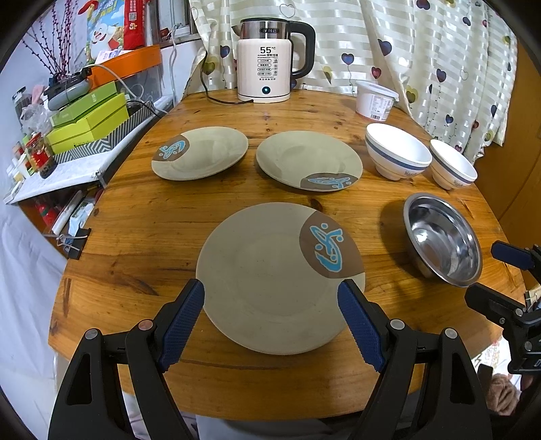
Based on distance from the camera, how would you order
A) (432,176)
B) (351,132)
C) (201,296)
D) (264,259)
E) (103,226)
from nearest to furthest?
1. (201,296)
2. (264,259)
3. (103,226)
4. (432,176)
5. (351,132)

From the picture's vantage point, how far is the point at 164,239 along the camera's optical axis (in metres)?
0.209

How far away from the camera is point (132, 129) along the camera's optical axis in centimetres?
40.8

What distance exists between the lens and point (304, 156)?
0.290 metres

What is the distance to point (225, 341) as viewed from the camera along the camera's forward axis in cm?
14.9

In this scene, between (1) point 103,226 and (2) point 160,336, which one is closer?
(2) point 160,336

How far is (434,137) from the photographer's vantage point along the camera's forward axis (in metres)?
0.714

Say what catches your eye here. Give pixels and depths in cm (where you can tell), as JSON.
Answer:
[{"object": "steel bowl", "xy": [443, 237], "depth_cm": 20.4}, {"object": "electric kettle", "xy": [265, 61], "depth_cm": 37.9}, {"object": "white lidded tub", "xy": [375, 102], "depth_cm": 39.1}, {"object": "curtain", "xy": [423, 51]}]

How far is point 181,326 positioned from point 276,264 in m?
0.121

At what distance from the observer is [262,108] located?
0.438 metres

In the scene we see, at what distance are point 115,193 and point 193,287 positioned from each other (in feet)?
0.880

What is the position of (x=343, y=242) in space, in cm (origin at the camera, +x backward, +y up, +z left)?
(-19.5, -1.5, -7.3)

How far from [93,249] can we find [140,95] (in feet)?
1.806

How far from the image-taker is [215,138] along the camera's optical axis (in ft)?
1.037

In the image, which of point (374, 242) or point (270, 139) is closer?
point (374, 242)

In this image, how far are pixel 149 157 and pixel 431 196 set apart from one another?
17.53 inches

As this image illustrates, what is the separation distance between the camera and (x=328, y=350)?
14.4cm

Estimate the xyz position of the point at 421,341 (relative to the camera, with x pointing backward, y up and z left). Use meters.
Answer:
(-0.059, -0.048, -0.064)
